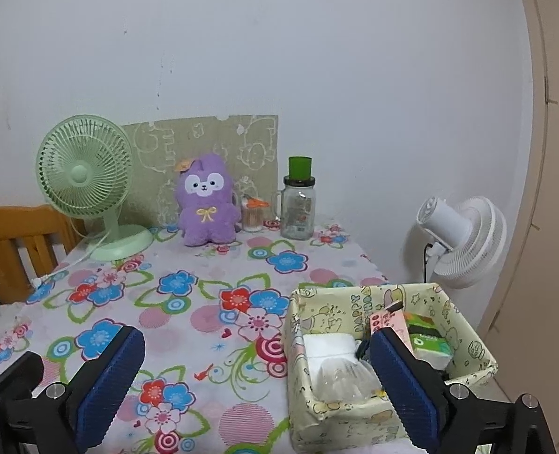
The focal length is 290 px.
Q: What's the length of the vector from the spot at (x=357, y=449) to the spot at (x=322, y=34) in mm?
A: 831 mm
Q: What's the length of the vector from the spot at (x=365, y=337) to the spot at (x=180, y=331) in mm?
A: 255 mm
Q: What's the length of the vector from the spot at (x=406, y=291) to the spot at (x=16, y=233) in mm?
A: 996 mm
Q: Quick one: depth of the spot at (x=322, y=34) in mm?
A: 629 mm, roughly.
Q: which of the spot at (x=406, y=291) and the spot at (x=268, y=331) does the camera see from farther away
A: I'd go with the spot at (x=268, y=331).
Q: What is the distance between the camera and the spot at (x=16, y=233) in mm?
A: 608 mm.
